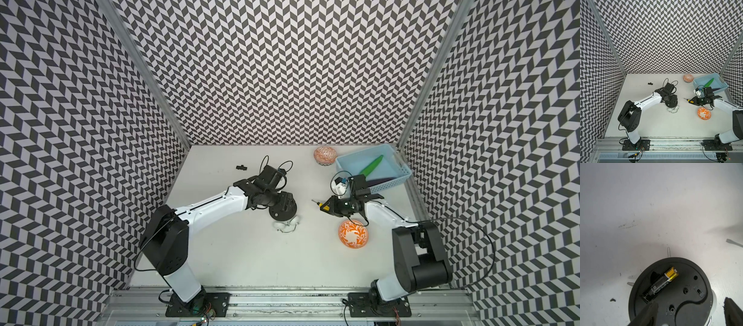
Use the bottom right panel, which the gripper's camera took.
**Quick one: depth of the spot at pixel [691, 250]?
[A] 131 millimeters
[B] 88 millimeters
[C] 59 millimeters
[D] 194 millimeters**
D

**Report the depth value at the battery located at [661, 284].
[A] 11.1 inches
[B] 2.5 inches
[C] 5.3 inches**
C

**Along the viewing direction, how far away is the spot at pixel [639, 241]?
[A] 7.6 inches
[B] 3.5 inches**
A

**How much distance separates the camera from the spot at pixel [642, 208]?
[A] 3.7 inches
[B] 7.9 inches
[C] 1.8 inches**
B

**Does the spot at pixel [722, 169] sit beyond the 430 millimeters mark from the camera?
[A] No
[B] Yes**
A

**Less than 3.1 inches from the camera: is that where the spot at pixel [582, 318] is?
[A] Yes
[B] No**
B

